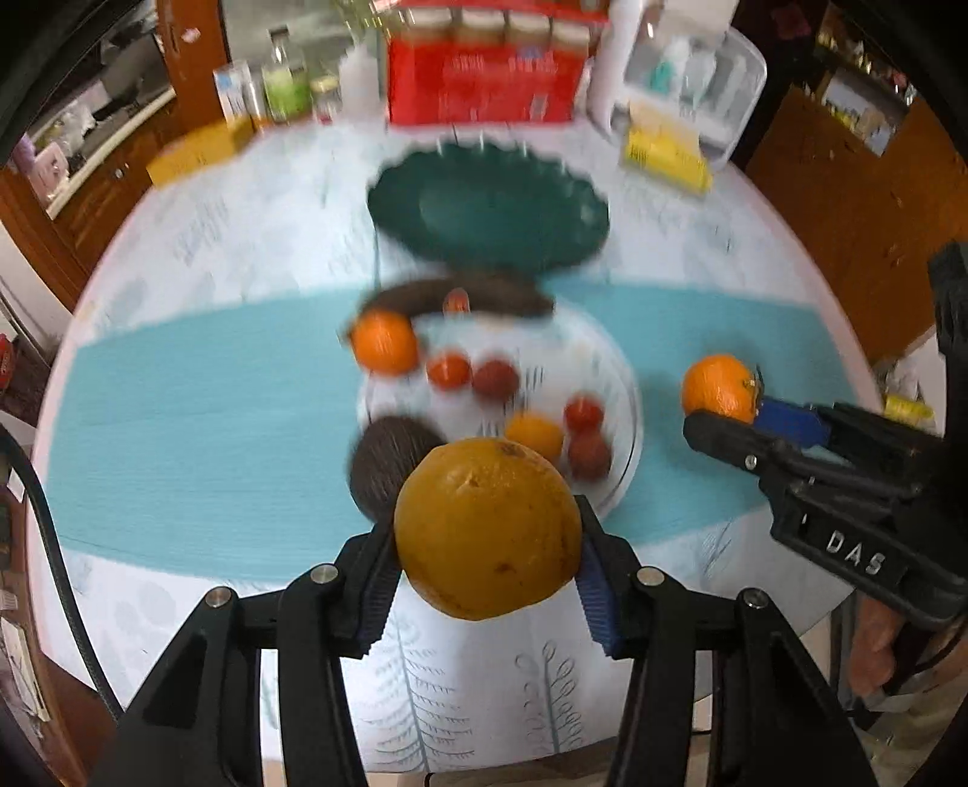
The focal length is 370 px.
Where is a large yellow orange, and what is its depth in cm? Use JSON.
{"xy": [485, 520], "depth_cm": 8.4}
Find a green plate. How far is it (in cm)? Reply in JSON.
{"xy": [482, 206], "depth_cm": 33.4}
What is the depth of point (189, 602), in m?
0.172
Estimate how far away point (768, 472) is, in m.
0.100
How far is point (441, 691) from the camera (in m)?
0.175
